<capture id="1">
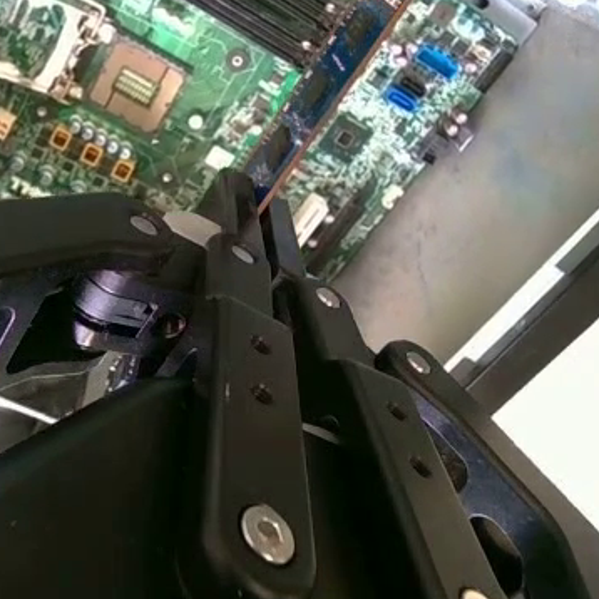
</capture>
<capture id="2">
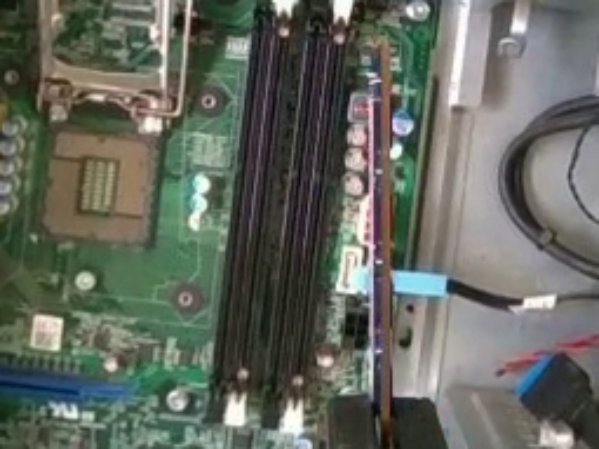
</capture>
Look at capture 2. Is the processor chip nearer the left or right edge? Left
